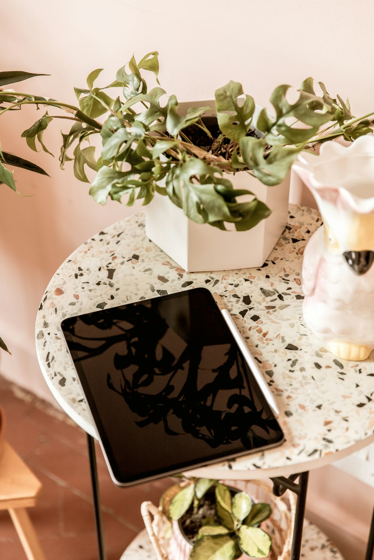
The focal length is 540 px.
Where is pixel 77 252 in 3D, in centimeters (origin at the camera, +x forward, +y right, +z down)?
(80, -16, -4)

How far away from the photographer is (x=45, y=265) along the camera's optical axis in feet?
4.78

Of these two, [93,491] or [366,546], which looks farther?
[366,546]

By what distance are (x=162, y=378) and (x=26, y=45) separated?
84 cm

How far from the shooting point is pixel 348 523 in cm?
124

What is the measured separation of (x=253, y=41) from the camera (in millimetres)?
845

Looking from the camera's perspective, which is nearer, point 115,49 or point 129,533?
point 115,49

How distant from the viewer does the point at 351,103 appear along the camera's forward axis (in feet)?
2.59

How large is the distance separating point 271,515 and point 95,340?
59 centimetres

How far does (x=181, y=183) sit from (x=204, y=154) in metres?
0.09

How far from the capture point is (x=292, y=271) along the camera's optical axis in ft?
2.47

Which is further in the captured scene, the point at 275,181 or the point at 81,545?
the point at 81,545

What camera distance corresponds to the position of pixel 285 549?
3.14ft

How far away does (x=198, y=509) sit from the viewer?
105cm

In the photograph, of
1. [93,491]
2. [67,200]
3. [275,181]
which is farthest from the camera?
[67,200]

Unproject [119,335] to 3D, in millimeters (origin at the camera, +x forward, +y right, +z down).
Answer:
(672, -83, 68)

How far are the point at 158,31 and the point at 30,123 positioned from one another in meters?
0.42

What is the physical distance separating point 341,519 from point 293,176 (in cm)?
82

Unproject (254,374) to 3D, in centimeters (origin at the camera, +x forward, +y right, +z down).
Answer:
(60, 7, 10)

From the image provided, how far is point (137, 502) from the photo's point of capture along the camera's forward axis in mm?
1403

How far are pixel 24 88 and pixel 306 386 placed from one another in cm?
91

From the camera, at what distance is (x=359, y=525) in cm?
122

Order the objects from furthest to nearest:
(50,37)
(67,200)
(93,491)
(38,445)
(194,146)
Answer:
(38,445) → (67,200) → (50,37) → (93,491) → (194,146)
